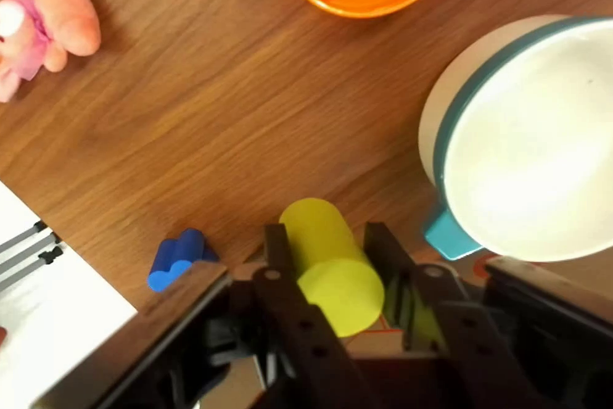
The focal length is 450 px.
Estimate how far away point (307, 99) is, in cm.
27.9
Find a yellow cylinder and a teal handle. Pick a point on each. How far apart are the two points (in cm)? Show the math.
Yellow cylinder: at (340, 284), depth ~ 12.8 cm
Teal handle: at (446, 237), depth ~ 24.7 cm
Difference across the image ~ 8.2 cm
Depth difference = 24.7 - 12.8 = 11.9 cm
Straight-line distance = sqrt(difference across the image**2 + depth difference**2) = sqrt(8.2**2 + 11.9**2) = 14.5 cm
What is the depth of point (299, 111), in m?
0.283
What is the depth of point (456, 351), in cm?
8.7
